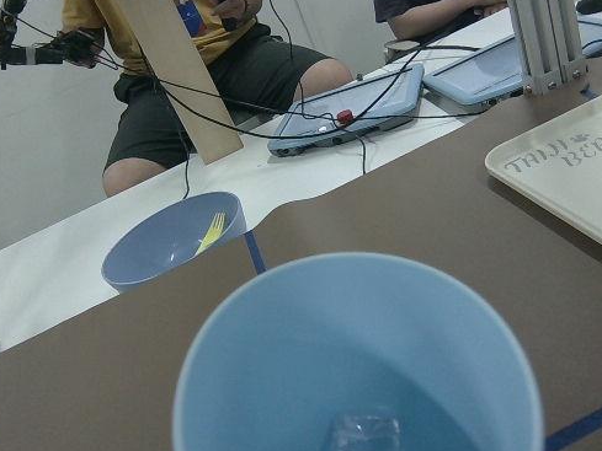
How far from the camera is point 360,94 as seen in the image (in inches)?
43.90

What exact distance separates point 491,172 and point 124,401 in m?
0.382

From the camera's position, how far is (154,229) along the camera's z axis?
82.2 centimetres

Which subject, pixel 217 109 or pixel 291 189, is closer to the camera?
pixel 291 189

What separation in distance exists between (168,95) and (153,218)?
40.6 cm

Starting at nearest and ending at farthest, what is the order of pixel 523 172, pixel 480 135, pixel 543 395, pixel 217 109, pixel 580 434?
pixel 580 434 < pixel 543 395 < pixel 523 172 < pixel 480 135 < pixel 217 109

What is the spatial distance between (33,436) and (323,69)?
1018 millimetres

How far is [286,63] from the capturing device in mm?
1392

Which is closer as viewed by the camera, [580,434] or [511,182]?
[580,434]

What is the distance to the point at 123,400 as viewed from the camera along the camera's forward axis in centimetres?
48.9

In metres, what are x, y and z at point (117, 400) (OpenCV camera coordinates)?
(-0.155, 0.148, 0.492)

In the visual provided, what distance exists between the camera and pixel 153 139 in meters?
1.372

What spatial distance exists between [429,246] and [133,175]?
3.135 ft

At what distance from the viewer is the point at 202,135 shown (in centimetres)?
118.6

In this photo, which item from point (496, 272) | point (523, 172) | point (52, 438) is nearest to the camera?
point (496, 272)

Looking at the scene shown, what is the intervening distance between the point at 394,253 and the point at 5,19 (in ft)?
3.555

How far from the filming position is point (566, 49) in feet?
2.037

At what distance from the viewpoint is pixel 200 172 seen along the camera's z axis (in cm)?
119.1

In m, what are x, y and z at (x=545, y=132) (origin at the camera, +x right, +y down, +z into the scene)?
(0.243, -0.093, 0.559)

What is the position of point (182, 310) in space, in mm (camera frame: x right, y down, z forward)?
(-116, 83, 570)

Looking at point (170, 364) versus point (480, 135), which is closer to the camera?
point (170, 364)

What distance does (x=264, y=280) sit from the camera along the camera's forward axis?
0.214 m

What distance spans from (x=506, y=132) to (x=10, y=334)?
0.789 meters
